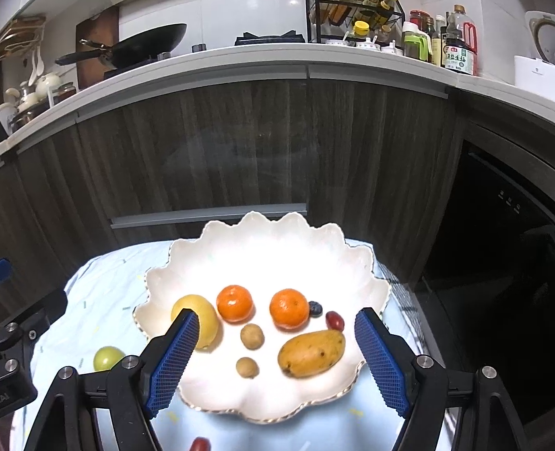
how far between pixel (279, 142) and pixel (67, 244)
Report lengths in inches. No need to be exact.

33in

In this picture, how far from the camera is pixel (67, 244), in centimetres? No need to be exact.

67cm

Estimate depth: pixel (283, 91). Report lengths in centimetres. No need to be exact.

47cm

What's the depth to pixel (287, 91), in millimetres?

473mm

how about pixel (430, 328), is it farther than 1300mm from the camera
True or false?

false

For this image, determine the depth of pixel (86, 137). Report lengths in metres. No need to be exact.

0.48m

